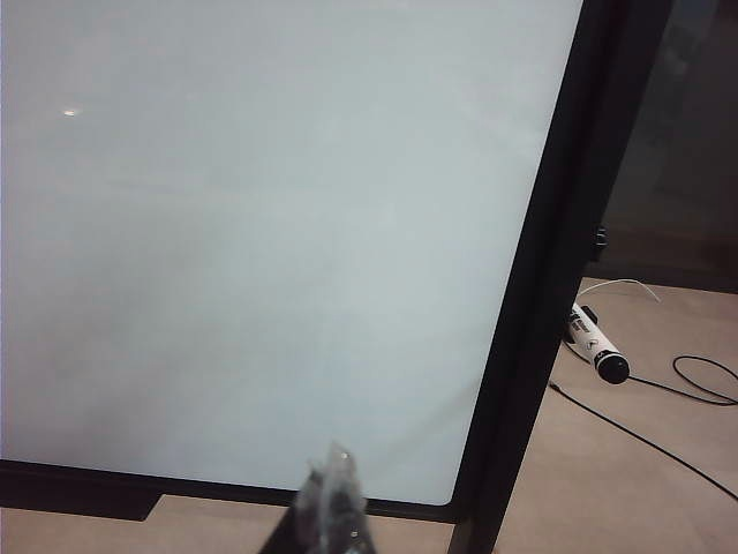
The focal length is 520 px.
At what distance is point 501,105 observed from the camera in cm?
27.0

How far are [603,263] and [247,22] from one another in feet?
8.78

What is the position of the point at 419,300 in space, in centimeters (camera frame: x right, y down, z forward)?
(2.7, 1.5, 31.9)

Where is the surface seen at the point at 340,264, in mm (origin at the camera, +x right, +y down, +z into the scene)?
(-21, -6, 310)

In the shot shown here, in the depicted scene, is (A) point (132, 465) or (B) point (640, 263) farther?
(B) point (640, 263)

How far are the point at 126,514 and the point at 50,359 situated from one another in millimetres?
118

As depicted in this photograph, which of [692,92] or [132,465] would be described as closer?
[132,465]

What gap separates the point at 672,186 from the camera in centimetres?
246.5

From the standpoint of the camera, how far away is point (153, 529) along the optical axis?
1.13 m

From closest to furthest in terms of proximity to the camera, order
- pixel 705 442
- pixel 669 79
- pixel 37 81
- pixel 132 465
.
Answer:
pixel 37 81 < pixel 132 465 < pixel 705 442 < pixel 669 79

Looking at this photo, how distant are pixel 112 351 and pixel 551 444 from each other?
4.522ft

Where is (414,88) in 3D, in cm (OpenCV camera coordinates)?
(2.0, -9.5, 26.7)

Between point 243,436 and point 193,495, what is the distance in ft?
0.20

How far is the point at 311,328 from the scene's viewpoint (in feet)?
1.07

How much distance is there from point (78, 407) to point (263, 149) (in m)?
0.22

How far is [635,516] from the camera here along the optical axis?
4.185ft

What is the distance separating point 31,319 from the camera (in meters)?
0.33

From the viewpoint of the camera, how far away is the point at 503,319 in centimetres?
32.0

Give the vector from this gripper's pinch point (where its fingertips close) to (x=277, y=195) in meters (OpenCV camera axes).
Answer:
(-0.046, -0.082, 0.196)

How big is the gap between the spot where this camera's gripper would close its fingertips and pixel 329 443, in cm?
28.3

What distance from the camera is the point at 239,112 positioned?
274 mm

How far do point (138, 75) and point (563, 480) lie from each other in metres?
1.39

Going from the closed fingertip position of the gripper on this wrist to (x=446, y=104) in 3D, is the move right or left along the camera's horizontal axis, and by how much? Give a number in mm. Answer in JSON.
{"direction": "right", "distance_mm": 46}

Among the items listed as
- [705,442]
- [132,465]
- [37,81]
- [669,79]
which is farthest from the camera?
[669,79]

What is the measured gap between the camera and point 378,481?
38.1 centimetres

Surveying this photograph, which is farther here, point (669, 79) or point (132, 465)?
point (669, 79)

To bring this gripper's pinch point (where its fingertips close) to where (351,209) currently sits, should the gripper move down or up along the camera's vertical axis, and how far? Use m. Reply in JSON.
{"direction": "up", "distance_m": 0.074}
